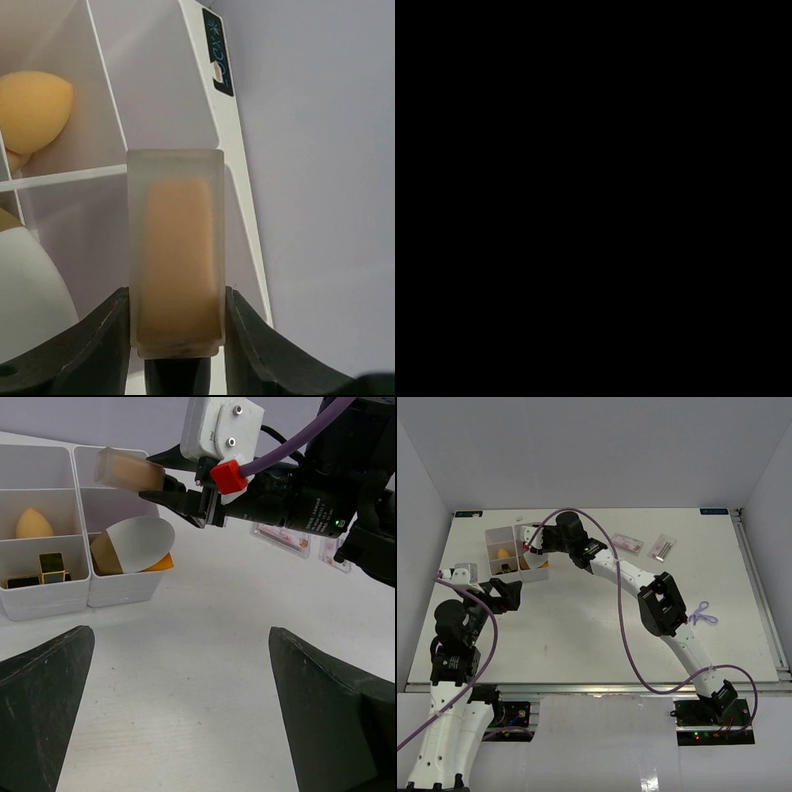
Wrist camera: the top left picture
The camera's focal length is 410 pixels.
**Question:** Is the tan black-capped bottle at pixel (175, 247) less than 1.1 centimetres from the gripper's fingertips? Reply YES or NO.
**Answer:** NO

